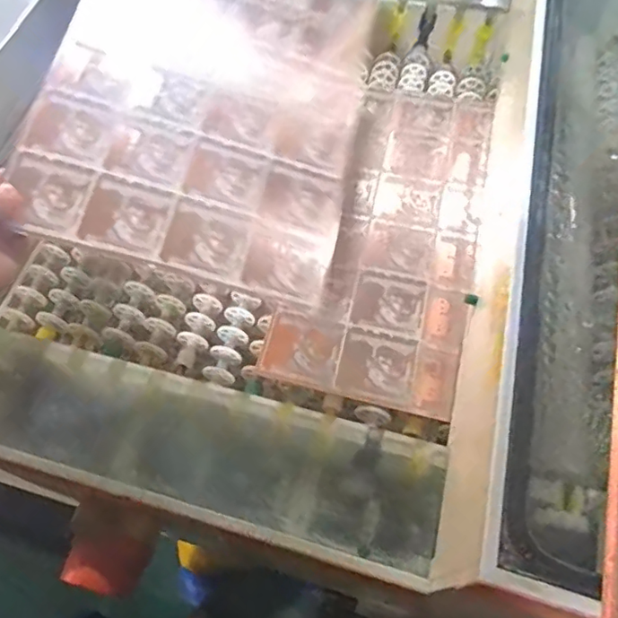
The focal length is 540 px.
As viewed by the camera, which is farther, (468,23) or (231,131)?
(468,23)

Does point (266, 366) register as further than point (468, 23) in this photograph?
No

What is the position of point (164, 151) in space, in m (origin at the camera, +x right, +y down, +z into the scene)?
(-0.157, -0.168, 0.575)

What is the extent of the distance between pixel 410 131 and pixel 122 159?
428 millimetres

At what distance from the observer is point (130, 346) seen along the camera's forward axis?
0.62m

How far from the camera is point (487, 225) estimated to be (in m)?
0.73

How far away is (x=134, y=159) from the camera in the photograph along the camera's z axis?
0.56m

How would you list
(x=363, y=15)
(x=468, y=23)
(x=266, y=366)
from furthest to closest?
(x=468, y=23) → (x=363, y=15) → (x=266, y=366)

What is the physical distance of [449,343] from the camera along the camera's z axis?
25.04 inches

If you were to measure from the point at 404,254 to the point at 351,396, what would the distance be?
20.5 cm

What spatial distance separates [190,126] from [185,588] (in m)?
0.95

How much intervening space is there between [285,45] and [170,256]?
1.090 ft

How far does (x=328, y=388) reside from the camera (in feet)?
1.95

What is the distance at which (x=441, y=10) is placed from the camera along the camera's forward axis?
2.964ft

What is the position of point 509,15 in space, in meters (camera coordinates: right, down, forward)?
(0.286, -0.427, 0.873)

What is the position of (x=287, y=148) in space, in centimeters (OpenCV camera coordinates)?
(-2.8, -18.0, 62.7)

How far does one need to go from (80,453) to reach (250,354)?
0.735ft

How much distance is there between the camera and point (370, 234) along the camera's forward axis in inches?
27.70

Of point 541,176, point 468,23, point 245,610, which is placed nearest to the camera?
point 541,176

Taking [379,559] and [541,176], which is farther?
[541,176]

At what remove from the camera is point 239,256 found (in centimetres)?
55.3

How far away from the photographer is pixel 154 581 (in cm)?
103.5

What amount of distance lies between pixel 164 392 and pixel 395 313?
0.940 ft
